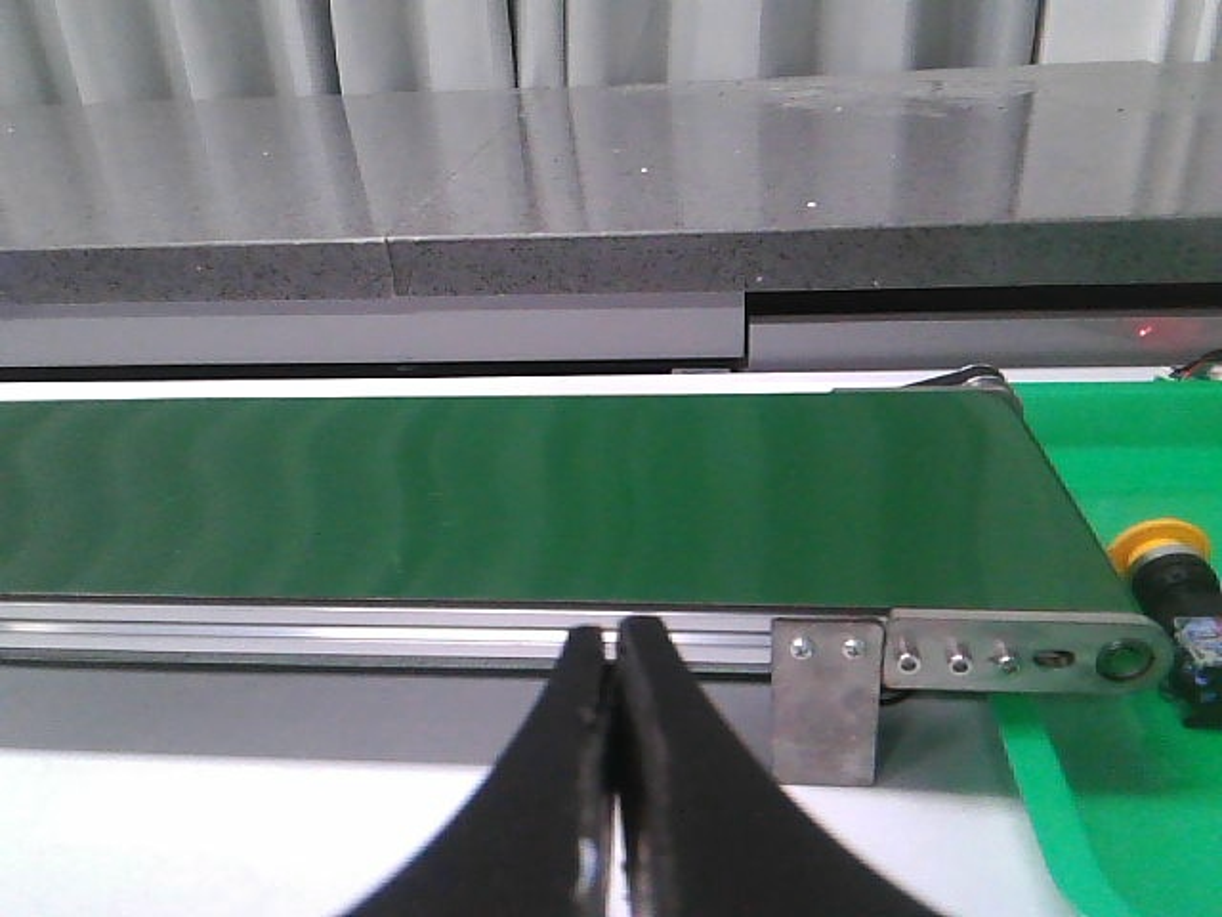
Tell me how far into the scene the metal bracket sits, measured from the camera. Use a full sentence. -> The metal bracket is at a depth of 29.8 cm.
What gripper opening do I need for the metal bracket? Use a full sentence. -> Side to side, the width of the metal bracket is about 3.3 cm.
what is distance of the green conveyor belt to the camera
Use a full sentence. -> The z-distance from the camera to the green conveyor belt is 35.5 cm.
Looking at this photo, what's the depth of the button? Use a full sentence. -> The depth of the button is 35.5 cm.
